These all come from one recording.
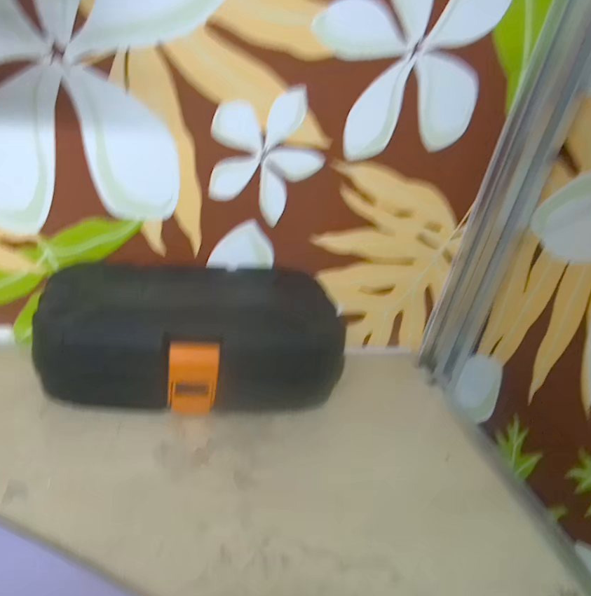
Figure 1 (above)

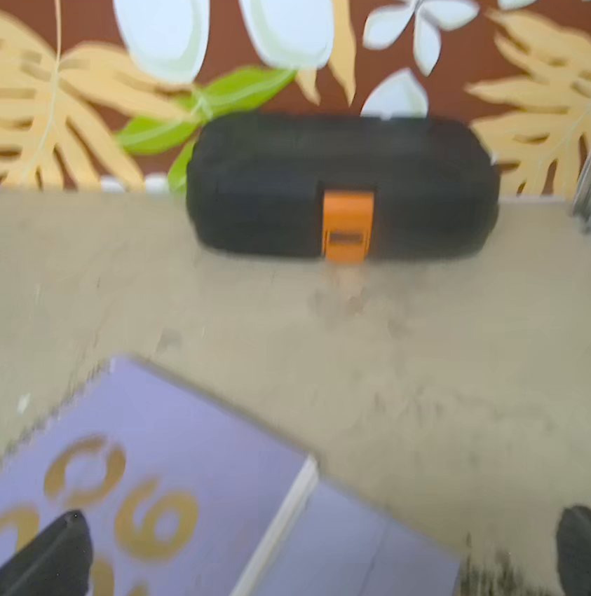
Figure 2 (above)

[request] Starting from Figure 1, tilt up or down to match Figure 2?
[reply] Down.
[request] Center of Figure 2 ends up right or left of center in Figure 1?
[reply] Left.
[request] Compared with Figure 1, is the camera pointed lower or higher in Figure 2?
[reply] Lower.
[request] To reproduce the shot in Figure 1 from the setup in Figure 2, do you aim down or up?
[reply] Up.
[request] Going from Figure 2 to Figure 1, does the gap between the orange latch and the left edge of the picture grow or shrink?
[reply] Shrink.
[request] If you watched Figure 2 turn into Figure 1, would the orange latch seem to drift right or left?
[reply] Left.
